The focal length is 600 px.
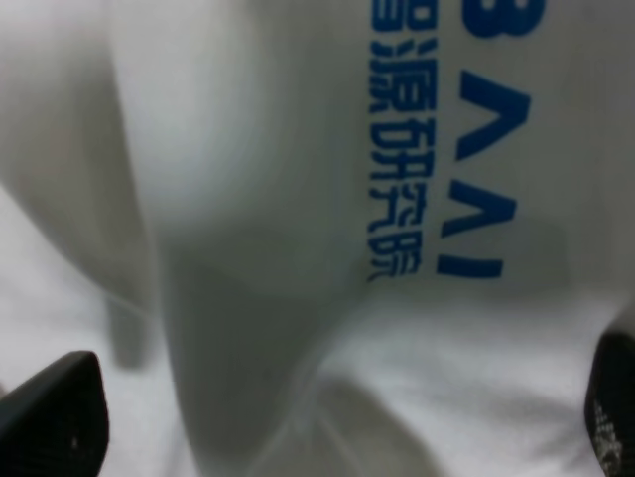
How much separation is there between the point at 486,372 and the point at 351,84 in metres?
0.063

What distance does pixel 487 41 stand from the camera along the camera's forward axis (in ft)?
0.314

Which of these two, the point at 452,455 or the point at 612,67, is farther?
the point at 452,455

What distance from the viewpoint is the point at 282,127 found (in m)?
0.105

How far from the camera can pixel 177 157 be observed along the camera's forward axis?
0.110 m

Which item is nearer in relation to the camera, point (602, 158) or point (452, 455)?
point (602, 158)

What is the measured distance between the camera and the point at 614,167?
3.98 inches

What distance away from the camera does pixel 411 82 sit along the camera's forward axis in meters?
0.099

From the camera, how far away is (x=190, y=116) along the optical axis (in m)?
0.107

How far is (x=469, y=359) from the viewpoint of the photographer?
0.121m

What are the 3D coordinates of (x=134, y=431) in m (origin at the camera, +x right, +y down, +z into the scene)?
(-0.043, 0.046, 0.143)

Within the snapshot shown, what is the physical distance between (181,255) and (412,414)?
0.058 meters

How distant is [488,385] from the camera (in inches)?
4.83

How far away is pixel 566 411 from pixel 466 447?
0.071 ft

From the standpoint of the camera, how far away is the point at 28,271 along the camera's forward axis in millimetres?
129

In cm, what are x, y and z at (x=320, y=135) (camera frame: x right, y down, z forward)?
(0.1, -1.7, 10.4)

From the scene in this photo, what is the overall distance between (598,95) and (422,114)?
0.090 ft

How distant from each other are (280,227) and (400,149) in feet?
0.087

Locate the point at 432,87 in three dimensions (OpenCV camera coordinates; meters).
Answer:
(0.019, -0.024, 0.099)

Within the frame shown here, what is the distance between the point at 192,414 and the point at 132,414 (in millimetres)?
15
